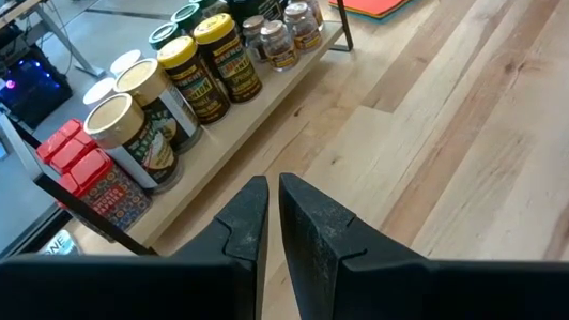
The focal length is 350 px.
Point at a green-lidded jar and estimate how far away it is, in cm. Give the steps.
Position in the image: (166, 32)
Edge pixels: (150, 44), (177, 26)
Size in the image = √((177 − 150)² + (44 − 26)²) = 32 px
Actual size ≈ 4.3 cm
Distance = focal length × actual size / size in the image = 350 × 4.3 / 32 = 47.0 cm
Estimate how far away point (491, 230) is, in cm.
28.0
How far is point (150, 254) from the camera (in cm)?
39.5
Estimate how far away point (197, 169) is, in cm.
41.1
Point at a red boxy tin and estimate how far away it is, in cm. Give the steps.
Position in the image: (97, 181)
Edge pixels: (77, 163), (136, 220)
Size in the image = √((136 − 77)² + (220 − 163)²) = 82 px
Actual size ≈ 8.9 cm
Distance = focal length × actual size / size in the image = 350 × 8.9 / 82 = 38.0 cm
